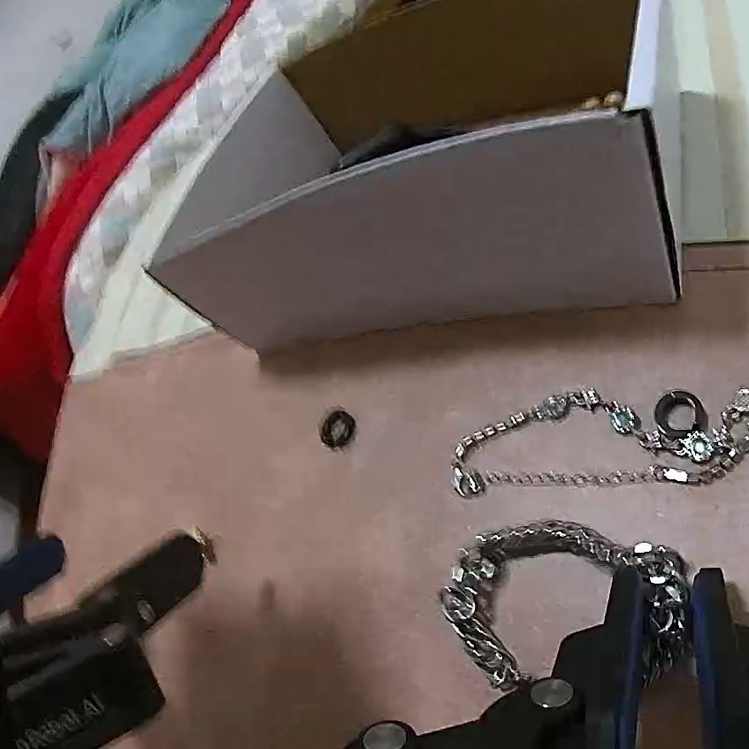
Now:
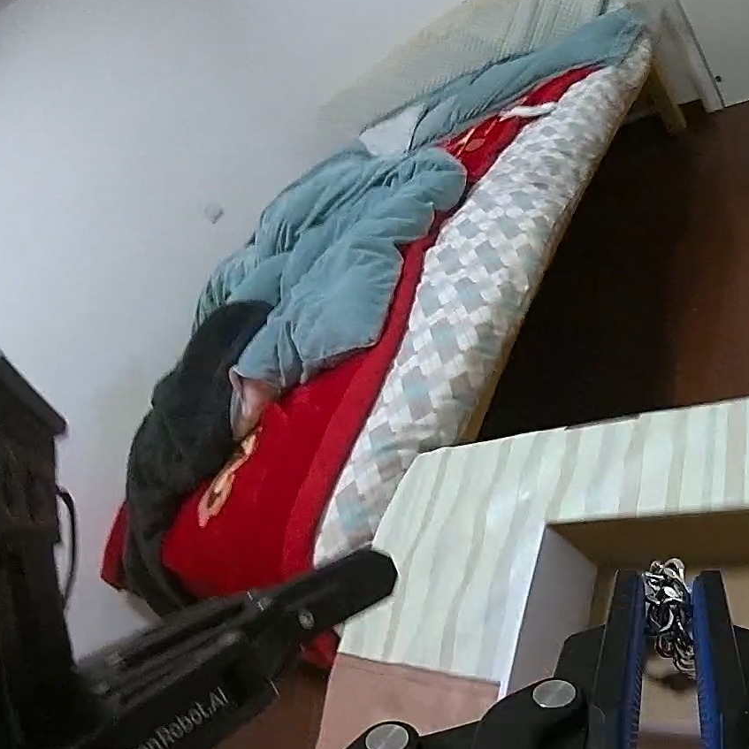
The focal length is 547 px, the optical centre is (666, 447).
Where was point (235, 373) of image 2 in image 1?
[45, 150]
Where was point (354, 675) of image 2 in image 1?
[76, 401]
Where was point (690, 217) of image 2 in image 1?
hidden
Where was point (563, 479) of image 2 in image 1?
hidden
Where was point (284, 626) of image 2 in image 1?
on the gripper
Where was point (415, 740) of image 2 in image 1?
on the gripper
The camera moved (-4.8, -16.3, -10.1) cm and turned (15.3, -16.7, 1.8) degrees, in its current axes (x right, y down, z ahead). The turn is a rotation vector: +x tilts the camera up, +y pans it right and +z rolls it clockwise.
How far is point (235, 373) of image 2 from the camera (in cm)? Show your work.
Match in image 1: (45, 150)
Lens distortion: too large to triangulate
Estimated depth ≈ 70.9 cm
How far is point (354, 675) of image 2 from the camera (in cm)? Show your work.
Match in image 1: (76, 401)
Lens distortion: too large to triangulate
Estimated depth ≈ 41.8 cm
